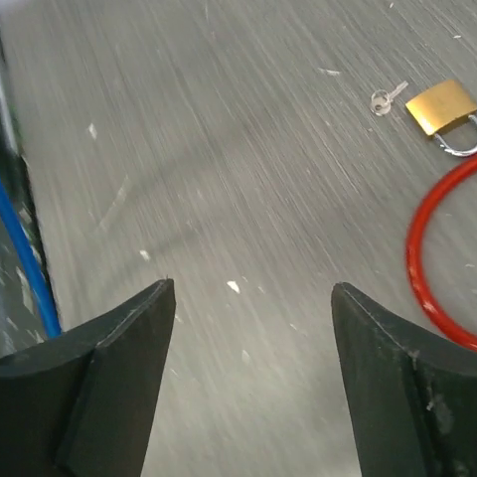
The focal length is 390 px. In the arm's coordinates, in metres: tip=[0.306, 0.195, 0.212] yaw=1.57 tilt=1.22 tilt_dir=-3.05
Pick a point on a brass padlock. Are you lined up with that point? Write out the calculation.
Brass padlock: pixel (440, 108)
Spot straight below the gripper: (314, 339)
Error right in the picture ≈ 0.123 m
Error up in the picture ≈ 0.190 m
Picture right, in the arm's axes = (cos(yaw), sin(yaw)) = (cos(1.57), sin(1.57)) = (0.001, 1.000)
Picture up, in the arm's axes = (-sin(yaw), cos(yaw)) = (-1.000, 0.001)
Move = error right · picture right + error up · picture up = 0.123 · (0.001, 1.000) + 0.190 · (-1.000, 0.001) = (-0.190, 0.123) m
New position = tip + move = (0.306, 0.195) + (-0.190, 0.123) = (0.116, 0.318) m
Length of the move = √((-0.190)² + 0.123²) = 0.226 m
Lined up (within 0.02 m)? 0.226 ≥ 0.02, so no
